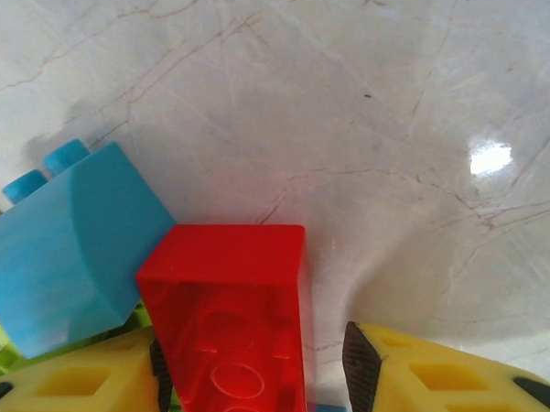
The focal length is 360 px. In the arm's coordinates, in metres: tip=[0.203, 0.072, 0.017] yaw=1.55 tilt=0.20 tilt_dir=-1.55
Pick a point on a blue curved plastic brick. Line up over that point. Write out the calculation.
Blue curved plastic brick: at (67, 251)
Going straight down, the gripper lands at: (258, 342)
Error right in the image ≈ -0.031 m
Error up in the image ≈ 0.037 m
Image right, in the arm's axes = (cos(yaw), sin(yaw)) = (cos(1.55), sin(1.55)) = (0.021, 1.000)
Image up, in the arm's axes = (-sin(yaw), cos(yaw)) = (-1.000, 0.021)
Move = error right · image right + error up · image up = -0.031 · (0.021, 1.000) + 0.037 · (-1.000, 0.021) = (-0.038, -0.030) m
Target = tip + move = (0.203, 0.072) + (-0.038, -0.030) = (0.165, 0.042) m
Distance to move = √((-0.038)² + (-0.030)²) = 0.048 m
Already lined up (within 0.02 m)? 0.048 ≥ 0.02, so no
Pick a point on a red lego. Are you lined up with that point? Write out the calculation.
Red lego: at (225, 288)
Going straight down, the gripper lands at: (258, 342)
Error right in the image ≈ -0.005 m
Error up in the image ≈ 0.026 m
Image right, in the arm's axes = (cos(yaw), sin(yaw)) = (cos(1.55), sin(1.55)) = (0.021, 1.000)
Image up, in the arm's axes = (-sin(yaw), cos(yaw)) = (-1.000, 0.021)
Move = error right · image right + error up · image up = -0.005 · (0.021, 1.000) + 0.026 · (-1.000, 0.021) = (-0.026, -0.004) m
Target = tip + move = (0.203, 0.072) + (-0.026, -0.004) = (0.177, 0.068) m
Distance to move = √((-0.026)² + (-0.004)²) = 0.026 m
Lined up (within 0.02 m)? 0.026 ≥ 0.02, so no
